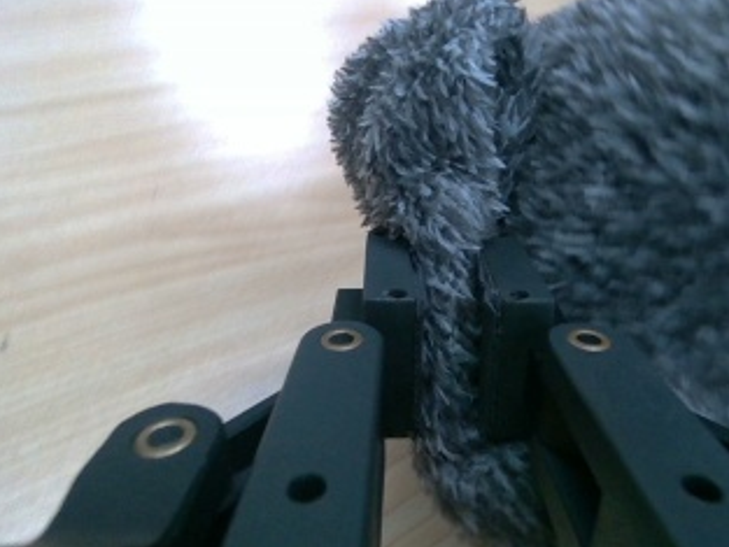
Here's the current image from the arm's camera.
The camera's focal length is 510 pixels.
range to the surface at (178,436): 65 millimetres
distance from camera to the surface at (716,371): 97 millimetres
distant one of the surface at (404,187), the surface at (583,527): the surface at (404,187)
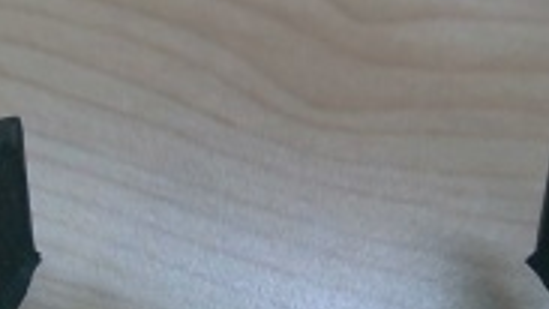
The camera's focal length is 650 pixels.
range to the surface at (274,202): 122 millimetres
distance from camera to the surface at (232,64): 137 millimetres
distant one of the surface at (247,28), the surface at (388,286): the surface at (247,28)
